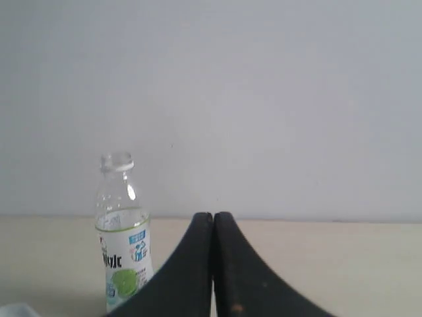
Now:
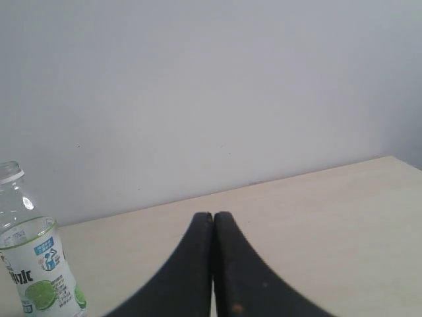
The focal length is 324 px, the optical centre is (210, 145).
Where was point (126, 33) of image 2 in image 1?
[238, 49]
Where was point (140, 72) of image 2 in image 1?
[243, 88]
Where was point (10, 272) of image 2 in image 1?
[104, 254]
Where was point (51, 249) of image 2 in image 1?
[142, 241]
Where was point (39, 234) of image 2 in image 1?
[135, 224]
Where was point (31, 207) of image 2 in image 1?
[133, 198]
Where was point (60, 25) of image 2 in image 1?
[180, 35]
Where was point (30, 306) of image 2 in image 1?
[113, 290]
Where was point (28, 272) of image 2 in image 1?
[119, 258]
